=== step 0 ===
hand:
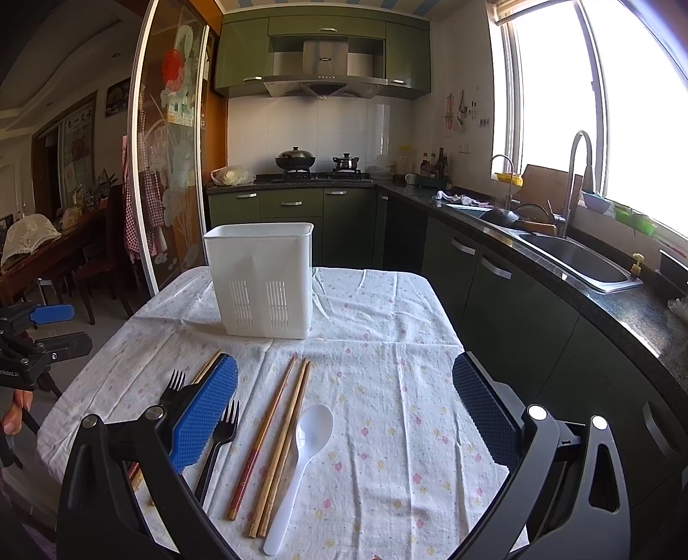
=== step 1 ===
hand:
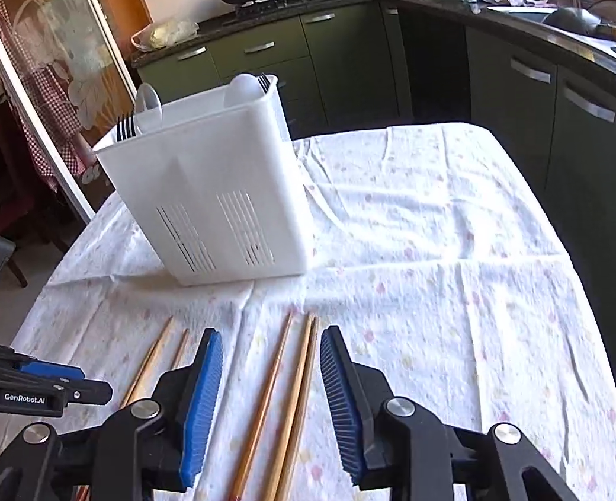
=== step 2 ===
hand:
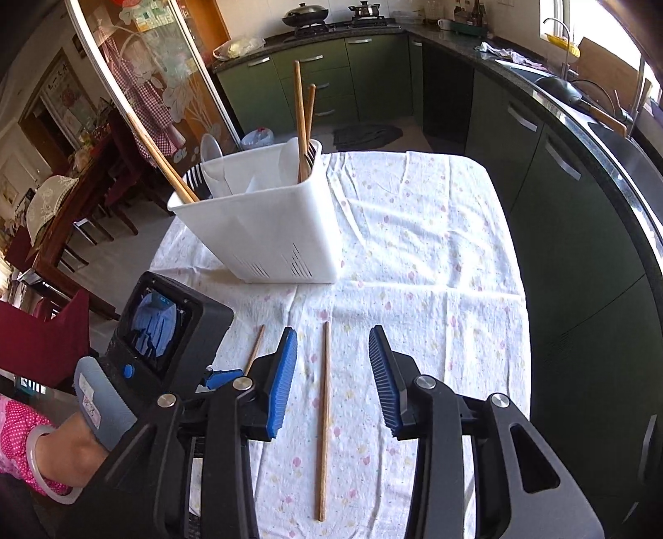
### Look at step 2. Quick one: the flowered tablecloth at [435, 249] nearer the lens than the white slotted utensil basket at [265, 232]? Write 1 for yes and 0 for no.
0

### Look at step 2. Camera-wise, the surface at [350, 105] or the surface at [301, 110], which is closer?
The surface at [301, 110]

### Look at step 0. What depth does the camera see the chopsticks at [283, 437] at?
23.1 cm

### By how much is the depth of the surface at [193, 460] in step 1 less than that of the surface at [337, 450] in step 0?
16.0 cm

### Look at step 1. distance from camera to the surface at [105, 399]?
23.4 cm

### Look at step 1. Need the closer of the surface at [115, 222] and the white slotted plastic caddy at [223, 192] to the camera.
The white slotted plastic caddy at [223, 192]

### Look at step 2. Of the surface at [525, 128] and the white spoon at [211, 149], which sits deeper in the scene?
The surface at [525, 128]

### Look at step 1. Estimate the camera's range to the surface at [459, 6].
84.8 cm

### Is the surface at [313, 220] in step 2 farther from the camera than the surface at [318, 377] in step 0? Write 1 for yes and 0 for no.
0

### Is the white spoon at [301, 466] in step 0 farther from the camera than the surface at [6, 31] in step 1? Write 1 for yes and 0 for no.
0

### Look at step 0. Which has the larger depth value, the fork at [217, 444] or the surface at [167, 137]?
The surface at [167, 137]

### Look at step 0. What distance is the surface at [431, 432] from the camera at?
24.0 cm

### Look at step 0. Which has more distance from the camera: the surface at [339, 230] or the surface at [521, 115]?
The surface at [339, 230]

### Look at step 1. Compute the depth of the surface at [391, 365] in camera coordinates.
23.9 cm

